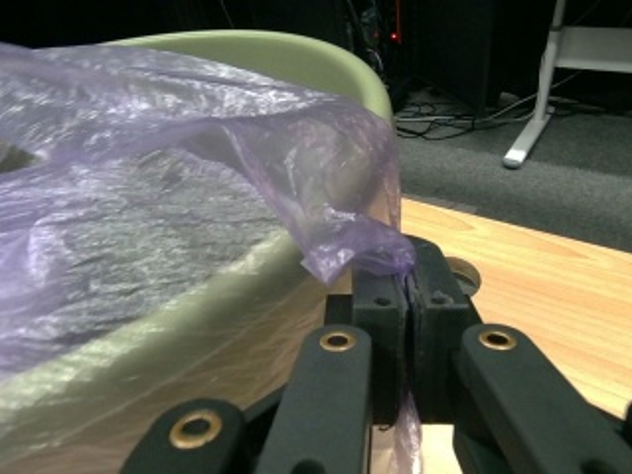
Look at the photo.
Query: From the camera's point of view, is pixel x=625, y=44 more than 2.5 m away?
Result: nope
